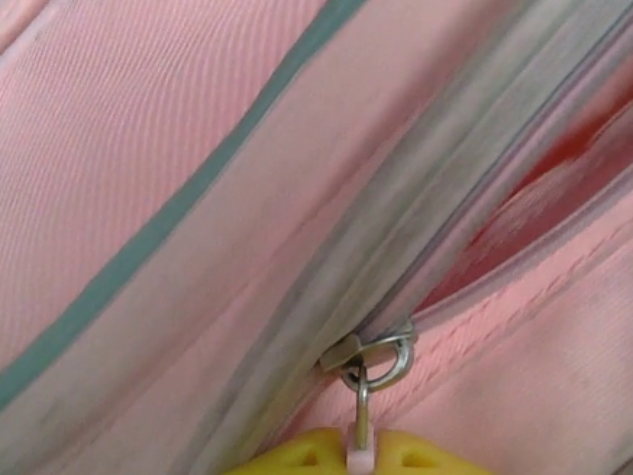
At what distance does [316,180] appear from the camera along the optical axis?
0.104m

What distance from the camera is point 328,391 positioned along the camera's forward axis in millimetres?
100

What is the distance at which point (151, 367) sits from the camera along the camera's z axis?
0.106 meters

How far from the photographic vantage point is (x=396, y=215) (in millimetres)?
92

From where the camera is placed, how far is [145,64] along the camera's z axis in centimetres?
13.6

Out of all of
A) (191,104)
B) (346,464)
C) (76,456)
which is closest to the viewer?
(346,464)

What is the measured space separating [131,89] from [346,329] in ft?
0.266

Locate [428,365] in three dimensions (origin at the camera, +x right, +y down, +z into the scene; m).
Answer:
(0.020, 0.023, 0.099)

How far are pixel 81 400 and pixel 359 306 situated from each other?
0.185 feet

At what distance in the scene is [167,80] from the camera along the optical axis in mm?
132

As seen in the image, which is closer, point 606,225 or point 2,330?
point 606,225

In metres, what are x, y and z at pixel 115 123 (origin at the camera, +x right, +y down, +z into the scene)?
(-0.046, -0.026, 0.134)

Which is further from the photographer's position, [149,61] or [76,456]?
[149,61]

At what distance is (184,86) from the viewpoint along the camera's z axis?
130 millimetres

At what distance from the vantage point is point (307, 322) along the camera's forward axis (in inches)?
3.61

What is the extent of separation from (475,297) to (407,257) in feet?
0.053

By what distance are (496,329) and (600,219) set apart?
0.026 metres

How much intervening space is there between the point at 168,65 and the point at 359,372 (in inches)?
3.36

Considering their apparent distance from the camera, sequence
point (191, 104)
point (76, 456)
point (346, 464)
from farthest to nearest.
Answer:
point (191, 104)
point (76, 456)
point (346, 464)

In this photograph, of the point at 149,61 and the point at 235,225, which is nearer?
the point at 235,225

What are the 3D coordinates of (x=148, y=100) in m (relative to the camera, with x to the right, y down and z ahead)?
(-0.038, -0.031, 0.132)

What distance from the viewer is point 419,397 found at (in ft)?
0.328

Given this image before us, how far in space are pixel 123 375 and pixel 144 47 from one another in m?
0.078
